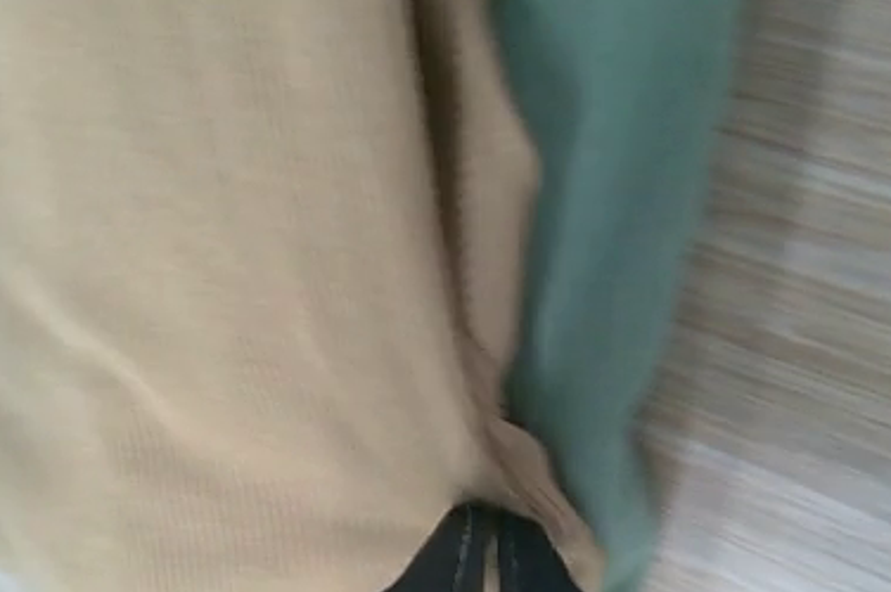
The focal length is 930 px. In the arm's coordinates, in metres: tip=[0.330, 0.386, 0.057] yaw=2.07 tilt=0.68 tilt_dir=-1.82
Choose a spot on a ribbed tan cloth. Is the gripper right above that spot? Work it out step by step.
Ribbed tan cloth: at (155, 126)
Where the gripper would land: (591, 441)
Gap right in the image ≈ -0.046 m
Gap up in the image ≈ 0.062 m
Image right, in the arm's axes = (cos(yaw), sin(yaw)) = (cos(2.07), sin(2.07)) = (-0.479, 0.878)
Image up, in the arm's axes = (-sin(yaw), cos(yaw)) = (-0.878, -0.479)
Move = gap right × image right + gap up × image up = -0.046 × (-0.479, 0.878) + 0.062 × (-0.878, -0.479) = (-0.032, -0.070) m
New position = tip + move = (0.330, 0.386) + (-0.032, -0.070) = (0.298, 0.316) m
Distance to move = √((-0.032)² + (-0.070)²) = 0.077 m
Lined up (within 0.02 m)? 0.077 ≥ 0.02, so no
